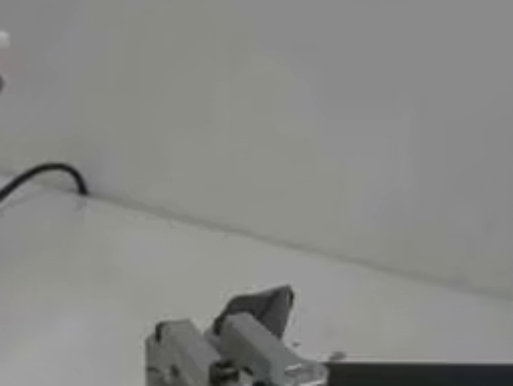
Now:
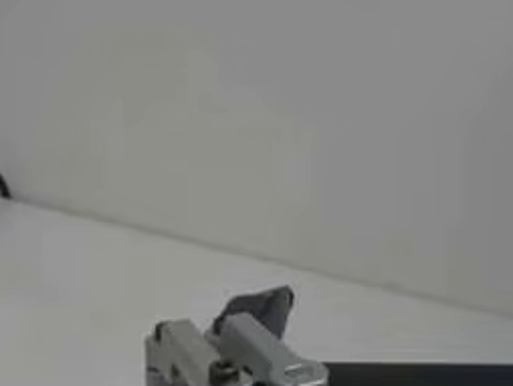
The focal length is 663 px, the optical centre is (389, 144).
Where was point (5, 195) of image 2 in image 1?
[82, 192]
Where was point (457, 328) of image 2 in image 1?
out of view
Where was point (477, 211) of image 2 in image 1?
out of view
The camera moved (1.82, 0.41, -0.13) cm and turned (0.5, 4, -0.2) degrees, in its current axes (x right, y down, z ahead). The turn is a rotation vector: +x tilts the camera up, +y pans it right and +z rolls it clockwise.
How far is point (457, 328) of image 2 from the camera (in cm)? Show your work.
In image 1: out of view, so can't triangulate
Estimated depth: about 51.3 cm
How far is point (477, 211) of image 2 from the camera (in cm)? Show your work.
In image 1: out of view, so can't triangulate
Estimated depth: about 52.7 cm
